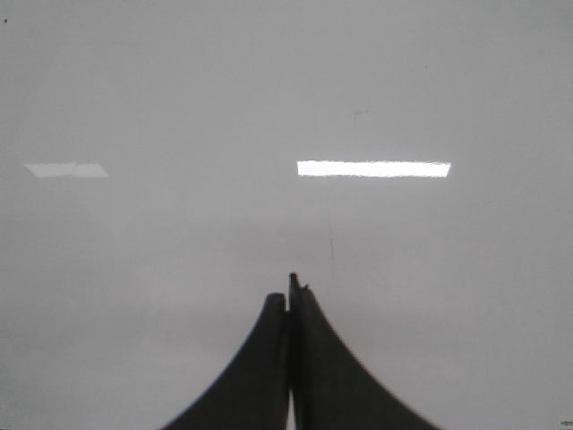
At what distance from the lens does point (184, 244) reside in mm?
329

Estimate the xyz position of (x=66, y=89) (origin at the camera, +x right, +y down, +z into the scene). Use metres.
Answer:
(-0.166, -0.088, 0.340)

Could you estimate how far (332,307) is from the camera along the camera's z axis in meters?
0.315

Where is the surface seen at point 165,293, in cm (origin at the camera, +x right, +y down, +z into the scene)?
(-8.9, 6.6, 33.2)

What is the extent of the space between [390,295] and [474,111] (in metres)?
0.138

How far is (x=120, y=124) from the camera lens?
33.4 centimetres

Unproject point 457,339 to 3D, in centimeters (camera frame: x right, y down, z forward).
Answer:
(11.9, 9.1, 30.2)

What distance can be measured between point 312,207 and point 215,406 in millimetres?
252

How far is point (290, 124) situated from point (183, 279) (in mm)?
138

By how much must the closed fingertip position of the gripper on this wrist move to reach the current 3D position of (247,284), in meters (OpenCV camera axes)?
(-0.030, 0.027, 0.207)

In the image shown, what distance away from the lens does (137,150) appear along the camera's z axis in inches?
13.10

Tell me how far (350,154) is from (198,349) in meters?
0.182

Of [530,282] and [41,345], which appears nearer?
[530,282]

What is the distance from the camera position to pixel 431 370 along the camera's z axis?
0.305 m

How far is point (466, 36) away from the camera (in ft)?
0.987

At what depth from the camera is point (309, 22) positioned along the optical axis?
1.034 ft

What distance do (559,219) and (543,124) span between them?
2.51 inches

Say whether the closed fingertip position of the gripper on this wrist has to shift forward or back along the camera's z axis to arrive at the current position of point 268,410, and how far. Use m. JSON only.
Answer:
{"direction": "back", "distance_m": 0.051}

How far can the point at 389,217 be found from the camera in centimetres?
30.8

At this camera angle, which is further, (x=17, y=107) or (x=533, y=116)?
(x=17, y=107)

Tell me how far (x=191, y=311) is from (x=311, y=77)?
192 millimetres

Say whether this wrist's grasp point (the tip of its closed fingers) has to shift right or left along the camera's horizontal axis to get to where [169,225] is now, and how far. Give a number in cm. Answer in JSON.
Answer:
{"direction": "left", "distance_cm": 8.8}

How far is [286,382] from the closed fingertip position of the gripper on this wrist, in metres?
0.034

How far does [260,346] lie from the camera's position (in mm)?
86

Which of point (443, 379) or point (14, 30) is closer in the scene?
point (443, 379)
